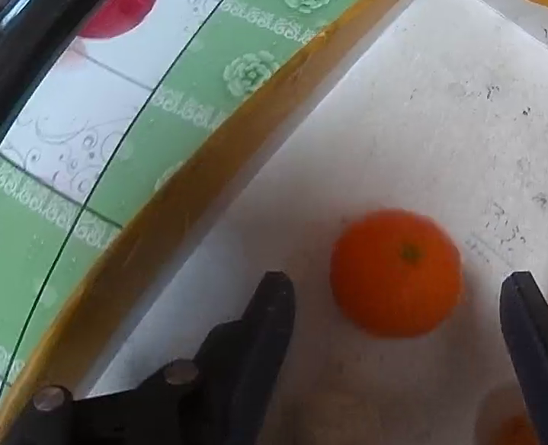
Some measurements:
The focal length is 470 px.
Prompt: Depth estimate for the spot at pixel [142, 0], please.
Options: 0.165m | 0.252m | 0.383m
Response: 0.165m

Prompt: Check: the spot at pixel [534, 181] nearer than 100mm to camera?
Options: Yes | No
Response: No

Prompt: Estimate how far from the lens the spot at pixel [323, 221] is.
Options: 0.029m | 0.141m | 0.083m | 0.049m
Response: 0.141m

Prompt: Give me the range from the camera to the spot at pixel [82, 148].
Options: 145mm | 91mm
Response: 145mm

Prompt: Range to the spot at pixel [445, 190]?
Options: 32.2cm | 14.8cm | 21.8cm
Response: 14.8cm

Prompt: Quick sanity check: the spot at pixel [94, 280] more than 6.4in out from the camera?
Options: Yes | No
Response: No

